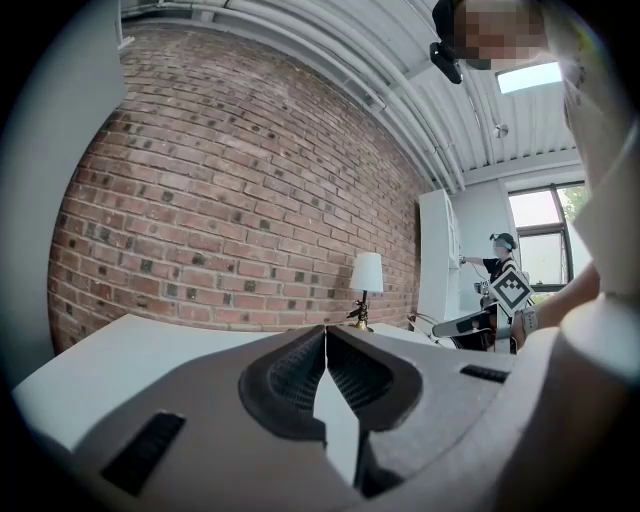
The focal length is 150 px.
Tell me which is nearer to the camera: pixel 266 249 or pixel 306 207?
pixel 266 249

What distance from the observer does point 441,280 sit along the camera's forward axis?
1.03 meters

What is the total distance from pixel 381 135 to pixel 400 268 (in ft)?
3.98

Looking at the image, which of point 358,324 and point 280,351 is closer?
point 280,351

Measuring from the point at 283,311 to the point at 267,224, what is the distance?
1.132 feet

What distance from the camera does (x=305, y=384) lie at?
3.02 inches

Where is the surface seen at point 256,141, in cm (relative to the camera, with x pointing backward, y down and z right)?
(-52.1, -47.6, -27.4)

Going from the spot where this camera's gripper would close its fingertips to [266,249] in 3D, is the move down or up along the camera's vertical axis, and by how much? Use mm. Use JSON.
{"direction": "up", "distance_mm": 71}

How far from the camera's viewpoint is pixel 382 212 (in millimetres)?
990

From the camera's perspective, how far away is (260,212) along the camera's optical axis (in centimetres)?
53.5

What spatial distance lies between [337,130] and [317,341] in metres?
1.10

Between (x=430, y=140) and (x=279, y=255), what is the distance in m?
2.00

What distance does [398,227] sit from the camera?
1.11 m

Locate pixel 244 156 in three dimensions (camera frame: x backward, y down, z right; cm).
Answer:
(-49.6, -38.5, -30.3)

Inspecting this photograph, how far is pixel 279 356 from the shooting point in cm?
6.3

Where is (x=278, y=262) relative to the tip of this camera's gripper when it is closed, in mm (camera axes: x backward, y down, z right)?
(-458, -21, -173)

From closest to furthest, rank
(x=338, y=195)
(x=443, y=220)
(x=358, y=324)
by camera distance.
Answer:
(x=358, y=324)
(x=338, y=195)
(x=443, y=220)

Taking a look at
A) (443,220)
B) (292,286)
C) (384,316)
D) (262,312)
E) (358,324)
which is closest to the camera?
(262,312)

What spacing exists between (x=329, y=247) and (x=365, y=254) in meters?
0.17

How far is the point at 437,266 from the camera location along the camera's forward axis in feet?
3.53

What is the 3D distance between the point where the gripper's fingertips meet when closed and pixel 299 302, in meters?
0.53

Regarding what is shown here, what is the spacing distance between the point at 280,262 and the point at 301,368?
520mm

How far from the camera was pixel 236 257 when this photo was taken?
48.1 centimetres

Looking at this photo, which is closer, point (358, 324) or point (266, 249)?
point (266, 249)

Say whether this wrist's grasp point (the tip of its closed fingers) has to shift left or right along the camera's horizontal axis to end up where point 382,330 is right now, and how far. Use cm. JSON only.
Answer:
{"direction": "right", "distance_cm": 31.6}

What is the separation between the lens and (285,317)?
0.57m

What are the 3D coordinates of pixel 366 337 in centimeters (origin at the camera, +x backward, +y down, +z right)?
(-8.5, 5.2, 2.8)
